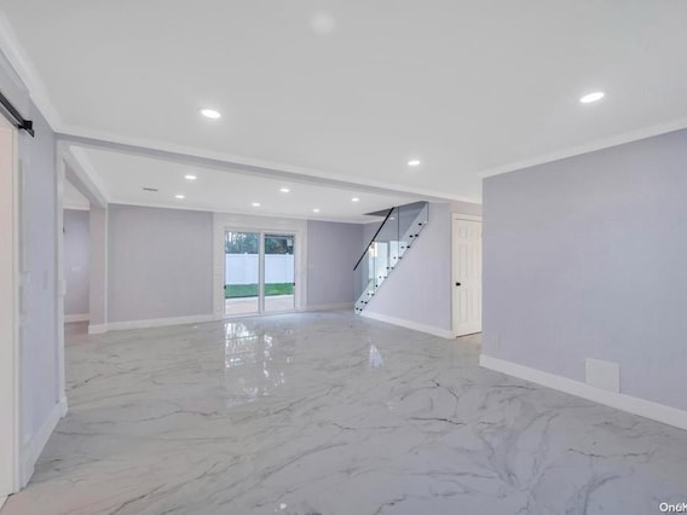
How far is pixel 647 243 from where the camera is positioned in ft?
9.21

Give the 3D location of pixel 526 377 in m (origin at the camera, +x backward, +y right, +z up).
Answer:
(-3.65, 2.04, -1.34)

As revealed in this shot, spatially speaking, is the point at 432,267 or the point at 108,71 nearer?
the point at 108,71

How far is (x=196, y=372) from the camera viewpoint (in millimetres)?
4064

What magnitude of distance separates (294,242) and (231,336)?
3.25 metres

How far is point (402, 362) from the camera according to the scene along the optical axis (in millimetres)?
4433

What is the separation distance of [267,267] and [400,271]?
3331 millimetres

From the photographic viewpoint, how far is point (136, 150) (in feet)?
10.3

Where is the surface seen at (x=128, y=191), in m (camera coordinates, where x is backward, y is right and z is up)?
(-5.59, -3.51, 1.08)

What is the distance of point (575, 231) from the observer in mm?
3296

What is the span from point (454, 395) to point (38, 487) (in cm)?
318

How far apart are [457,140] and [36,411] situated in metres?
3.92

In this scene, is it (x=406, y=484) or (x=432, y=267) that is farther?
(x=432, y=267)

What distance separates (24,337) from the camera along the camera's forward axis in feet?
6.86

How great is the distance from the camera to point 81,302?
23.9 ft

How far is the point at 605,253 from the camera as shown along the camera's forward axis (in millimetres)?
3063

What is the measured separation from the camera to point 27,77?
6.76 feet

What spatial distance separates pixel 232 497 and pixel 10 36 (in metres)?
2.68

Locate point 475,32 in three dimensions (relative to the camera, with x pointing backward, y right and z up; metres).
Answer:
(-1.60, 0.64, 1.09)

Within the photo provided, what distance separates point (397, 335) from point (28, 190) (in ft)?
16.9

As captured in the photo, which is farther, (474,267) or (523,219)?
(474,267)

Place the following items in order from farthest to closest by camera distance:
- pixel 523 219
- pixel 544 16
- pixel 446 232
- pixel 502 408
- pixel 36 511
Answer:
pixel 446 232, pixel 523 219, pixel 502 408, pixel 36 511, pixel 544 16

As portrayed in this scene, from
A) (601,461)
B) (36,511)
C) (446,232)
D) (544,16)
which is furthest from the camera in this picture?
(446,232)
